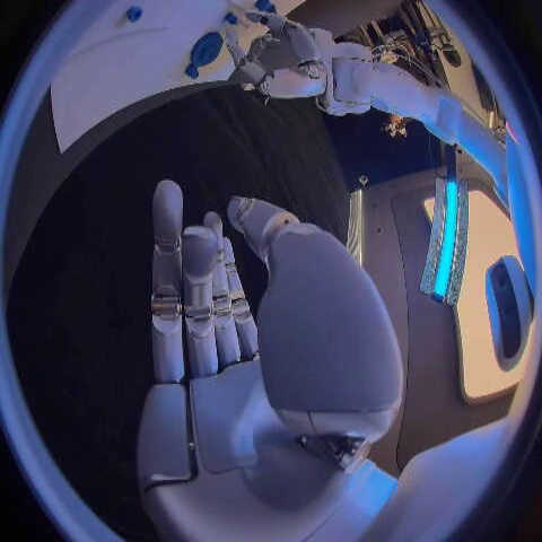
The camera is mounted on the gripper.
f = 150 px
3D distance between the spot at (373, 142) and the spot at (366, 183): 0.65 metres
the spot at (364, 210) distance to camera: 2.13 metres
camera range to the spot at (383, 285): 1.42 metres
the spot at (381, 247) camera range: 1.64 metres
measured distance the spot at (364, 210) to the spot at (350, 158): 0.76 metres
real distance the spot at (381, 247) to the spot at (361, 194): 1.13 metres
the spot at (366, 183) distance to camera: 2.28 metres
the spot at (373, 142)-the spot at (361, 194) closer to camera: the spot at (373, 142)
